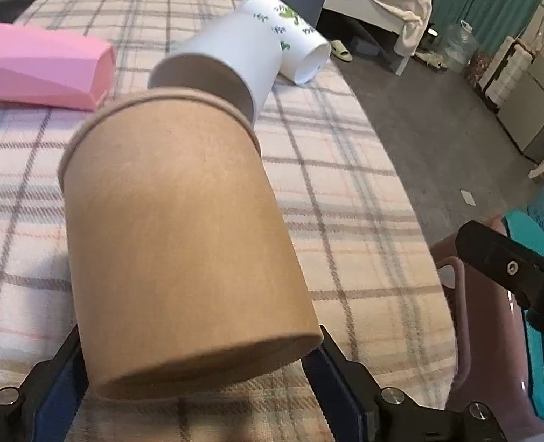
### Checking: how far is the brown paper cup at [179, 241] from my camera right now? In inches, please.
3.1

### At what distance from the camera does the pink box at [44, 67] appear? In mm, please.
165

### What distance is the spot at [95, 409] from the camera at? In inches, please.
4.3

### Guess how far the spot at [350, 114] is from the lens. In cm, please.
29.6

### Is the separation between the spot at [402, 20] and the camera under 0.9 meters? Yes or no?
No

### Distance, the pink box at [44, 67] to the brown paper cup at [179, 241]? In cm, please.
18.6

